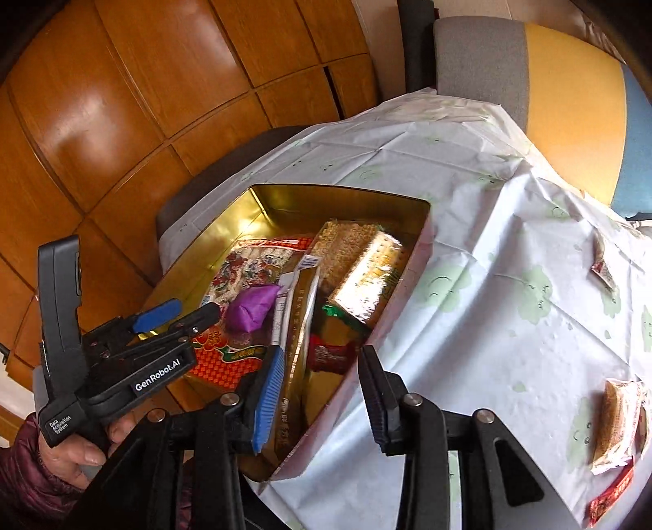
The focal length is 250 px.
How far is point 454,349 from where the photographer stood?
183mm

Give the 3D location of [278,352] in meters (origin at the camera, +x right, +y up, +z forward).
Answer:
(-0.019, -0.031, 0.113)

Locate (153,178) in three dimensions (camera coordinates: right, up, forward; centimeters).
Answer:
(-58.3, 37.0, 67.5)

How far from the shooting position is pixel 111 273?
0.699 metres

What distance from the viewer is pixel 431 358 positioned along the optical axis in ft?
0.614

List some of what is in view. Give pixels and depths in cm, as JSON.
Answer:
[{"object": "purple packet", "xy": [251, 308], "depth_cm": 22.8}, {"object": "gold tin box", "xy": [281, 204], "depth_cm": 36.5}, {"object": "big red sesame-candy bag", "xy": [228, 367], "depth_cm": 23.3}]

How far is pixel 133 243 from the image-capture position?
72.3cm

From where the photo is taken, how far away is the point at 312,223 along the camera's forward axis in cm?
33.3

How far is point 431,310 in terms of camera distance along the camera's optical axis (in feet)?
0.684

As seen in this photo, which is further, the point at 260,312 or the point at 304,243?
the point at 304,243

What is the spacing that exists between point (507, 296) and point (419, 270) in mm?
93

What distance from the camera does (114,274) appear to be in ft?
2.334

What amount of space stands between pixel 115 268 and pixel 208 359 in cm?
80.5

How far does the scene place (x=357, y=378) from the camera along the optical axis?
16.9cm

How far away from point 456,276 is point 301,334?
156 millimetres

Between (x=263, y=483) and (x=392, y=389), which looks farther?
(x=263, y=483)

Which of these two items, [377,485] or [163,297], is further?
[163,297]

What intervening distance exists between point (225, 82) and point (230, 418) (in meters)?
1.032
